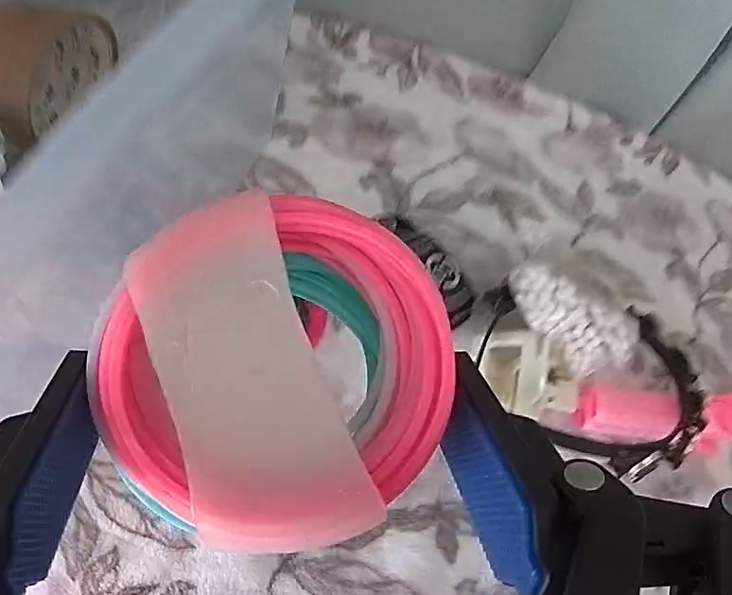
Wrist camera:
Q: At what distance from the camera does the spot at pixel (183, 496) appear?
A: about 92 mm
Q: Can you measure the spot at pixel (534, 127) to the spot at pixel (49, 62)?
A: about 296 mm
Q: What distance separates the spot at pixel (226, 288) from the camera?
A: about 98 mm
